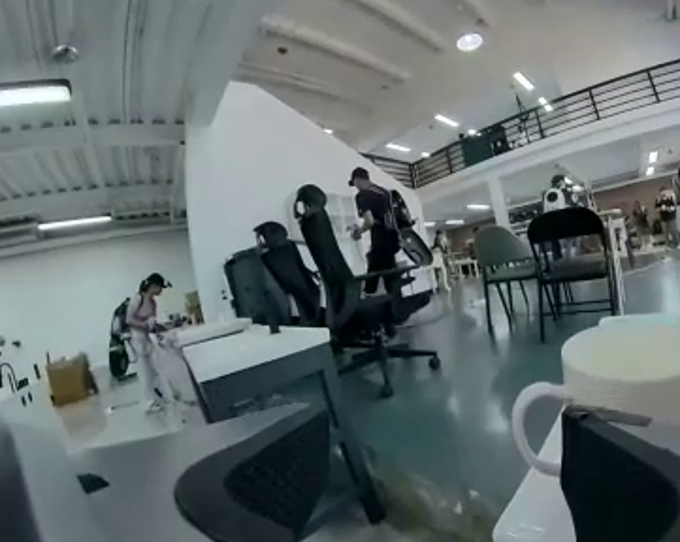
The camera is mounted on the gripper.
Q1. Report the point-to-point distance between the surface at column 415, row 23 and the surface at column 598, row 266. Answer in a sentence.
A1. I get 5.92 m.

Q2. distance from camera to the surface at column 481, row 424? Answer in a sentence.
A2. Its depth is about 0.87 m.

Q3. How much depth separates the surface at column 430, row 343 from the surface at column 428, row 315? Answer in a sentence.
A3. It's 1.06 m deeper.

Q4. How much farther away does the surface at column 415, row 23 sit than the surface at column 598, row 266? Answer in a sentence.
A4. I'd say 3.31 m.

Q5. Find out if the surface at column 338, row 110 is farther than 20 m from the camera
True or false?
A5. false

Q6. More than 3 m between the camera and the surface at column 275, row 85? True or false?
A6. true

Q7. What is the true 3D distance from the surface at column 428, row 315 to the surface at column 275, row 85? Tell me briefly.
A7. Best guess: 6.00 m.

